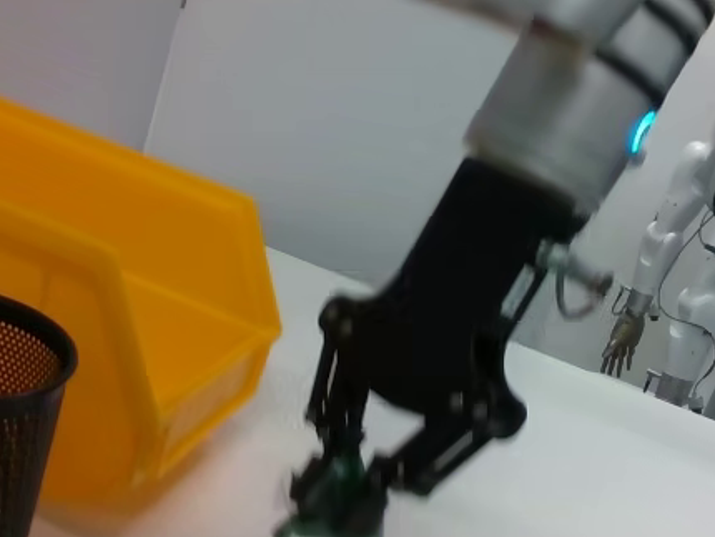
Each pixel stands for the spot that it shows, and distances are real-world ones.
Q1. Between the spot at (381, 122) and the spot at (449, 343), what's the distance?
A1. 560 mm

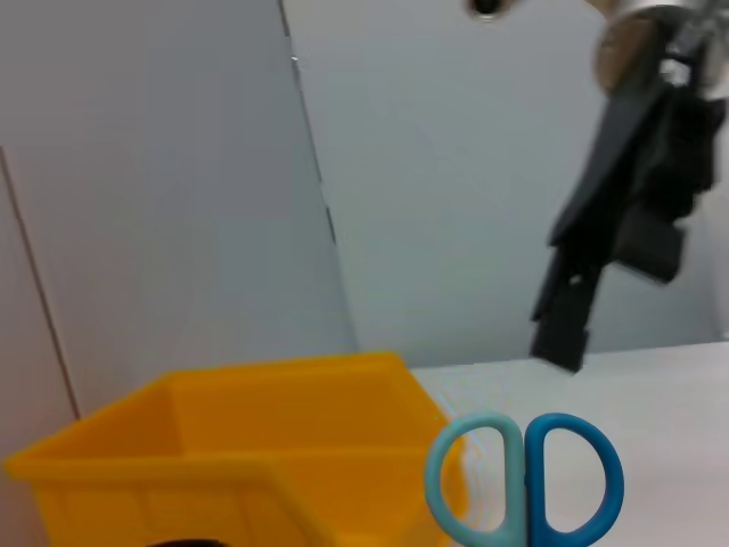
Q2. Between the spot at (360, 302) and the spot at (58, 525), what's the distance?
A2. 486 mm

